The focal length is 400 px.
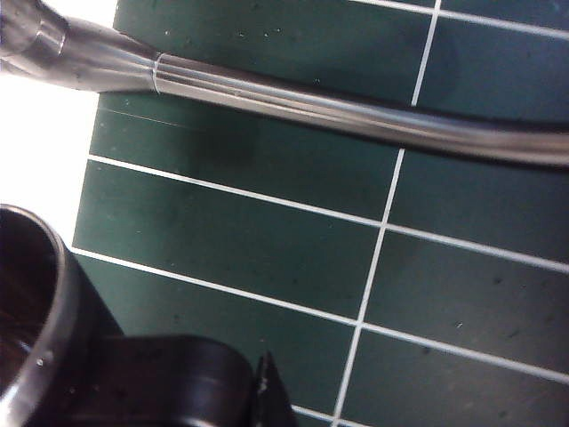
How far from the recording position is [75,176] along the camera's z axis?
322 mm

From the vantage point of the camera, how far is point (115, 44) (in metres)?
0.227

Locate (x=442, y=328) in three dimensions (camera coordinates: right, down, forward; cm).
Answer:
(11.3, 8.6, 30.0)

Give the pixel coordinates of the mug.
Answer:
[44,321]

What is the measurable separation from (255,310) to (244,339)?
25 millimetres

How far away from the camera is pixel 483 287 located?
0.295 metres

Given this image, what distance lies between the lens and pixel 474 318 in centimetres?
29.7

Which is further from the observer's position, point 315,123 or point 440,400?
point 440,400

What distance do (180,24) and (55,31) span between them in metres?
0.112

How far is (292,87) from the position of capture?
0.221 meters

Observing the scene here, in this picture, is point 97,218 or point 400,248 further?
point 97,218

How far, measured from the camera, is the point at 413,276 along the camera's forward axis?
0.300m

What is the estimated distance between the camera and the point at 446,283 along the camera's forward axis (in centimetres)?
29.8

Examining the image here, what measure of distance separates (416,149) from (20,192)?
0.298 metres

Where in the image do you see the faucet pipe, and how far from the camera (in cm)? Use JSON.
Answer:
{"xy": [356, 111], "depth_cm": 21.5}

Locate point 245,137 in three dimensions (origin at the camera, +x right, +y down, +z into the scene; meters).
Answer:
(-0.034, -0.057, 0.310)

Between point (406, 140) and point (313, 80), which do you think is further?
point (313, 80)

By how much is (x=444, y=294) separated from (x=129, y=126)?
27.4 cm

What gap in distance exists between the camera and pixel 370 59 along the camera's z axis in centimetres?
29.5
